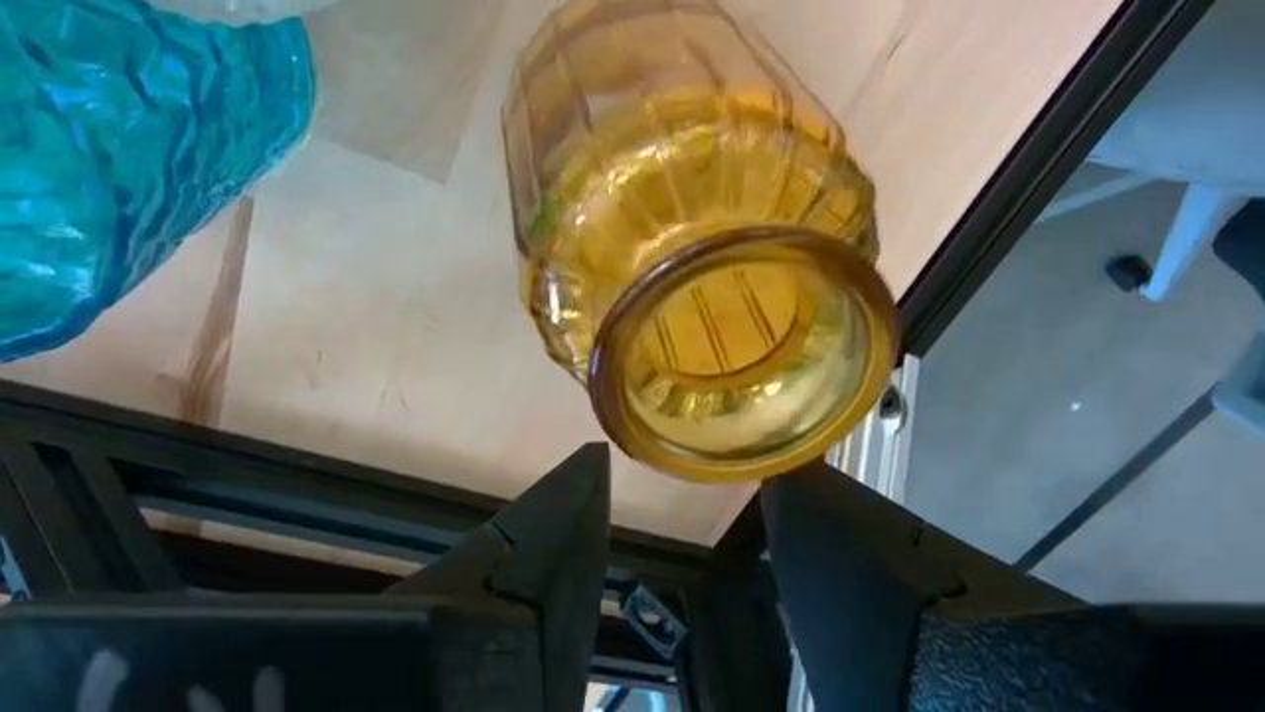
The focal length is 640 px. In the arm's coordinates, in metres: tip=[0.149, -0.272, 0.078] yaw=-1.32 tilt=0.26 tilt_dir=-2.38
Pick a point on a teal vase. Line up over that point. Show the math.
Teal vase: pixel (155, 101)
Going straight down, the gripper lands at: (632, 258)
Error right in the picture ≈ -0.076 m
Error up in the picture ≈ 0.057 m
Picture right, in the arm's axes = (cos(yaw), sin(yaw)) = (cos(-1.32), sin(-1.32)) = (0.248, -0.969)
Picture up, in the arm's axes = (-sin(yaw), cos(yaw)) = (0.969, 0.248)
Move = error right × picture right + error up × picture up = -0.076 × (0.248, -0.969) + 0.057 × (0.969, 0.248) = (0.036, 0.088) m
New position = tip + move = (0.149, -0.272) + (0.036, 0.088) = (0.185, -0.184) m
Length of the move = √(0.036² + 0.088²) = 0.095 m
Lined up already (within 0.02 m)? 0.095 ≥ 0.02, so no
